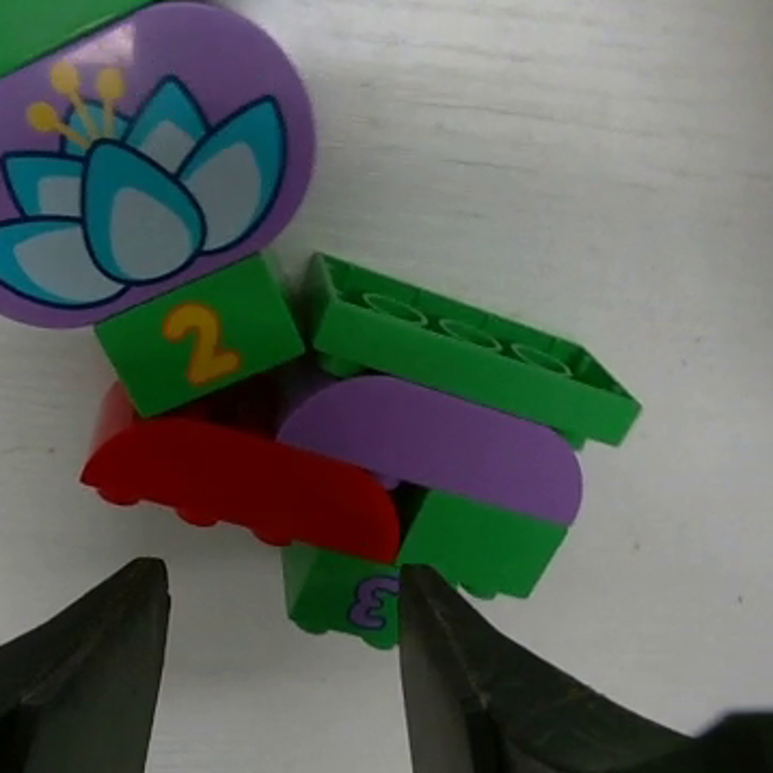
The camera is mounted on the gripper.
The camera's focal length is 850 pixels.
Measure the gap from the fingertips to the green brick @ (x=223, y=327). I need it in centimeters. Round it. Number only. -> 4
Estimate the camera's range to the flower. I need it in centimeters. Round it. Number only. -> 13
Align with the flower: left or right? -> left
